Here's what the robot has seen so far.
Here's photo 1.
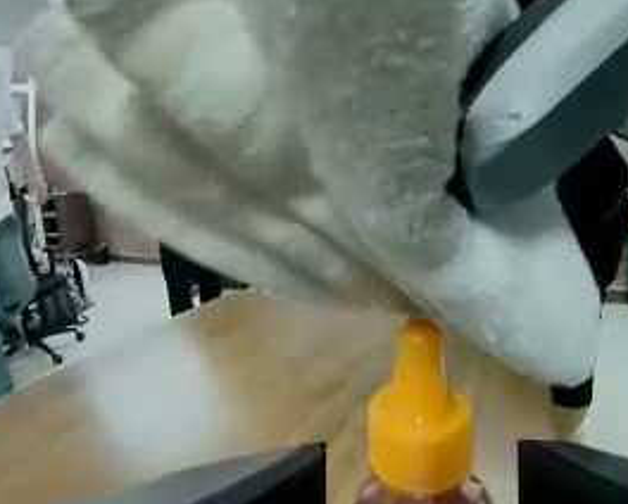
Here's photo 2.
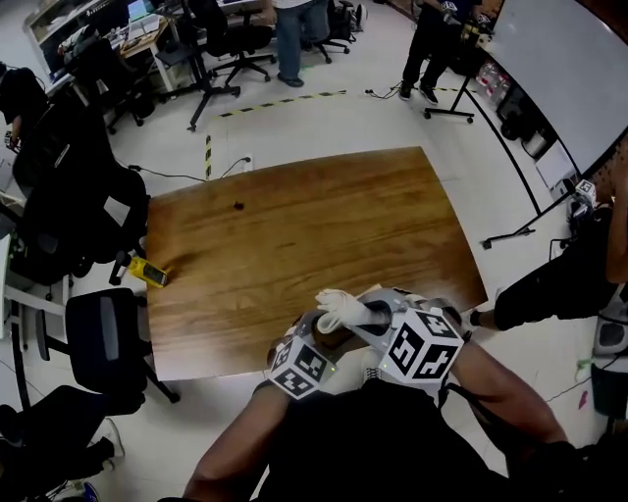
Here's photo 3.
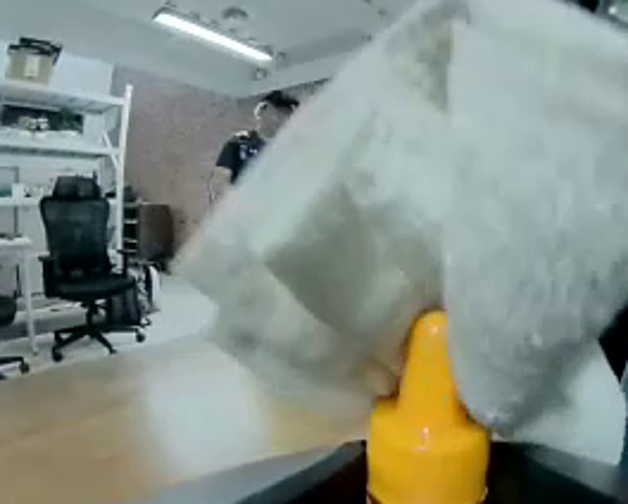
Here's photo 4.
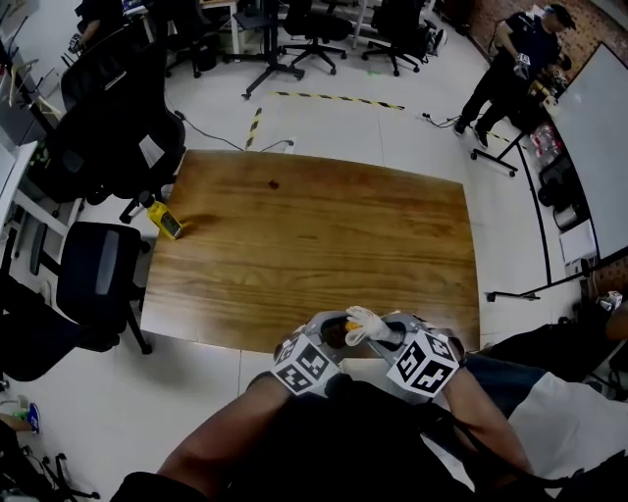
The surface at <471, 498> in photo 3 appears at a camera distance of 6.1 cm.
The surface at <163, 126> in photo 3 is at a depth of 547.3 cm.
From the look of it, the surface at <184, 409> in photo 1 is 36.8 cm from the camera.
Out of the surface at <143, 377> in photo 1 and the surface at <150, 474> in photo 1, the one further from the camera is the surface at <143, 377> in photo 1.
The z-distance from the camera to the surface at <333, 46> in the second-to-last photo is 405.1 cm.
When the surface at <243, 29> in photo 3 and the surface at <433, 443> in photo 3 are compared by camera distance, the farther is the surface at <243, 29> in photo 3.
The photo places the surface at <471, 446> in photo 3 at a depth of 6.1 cm.
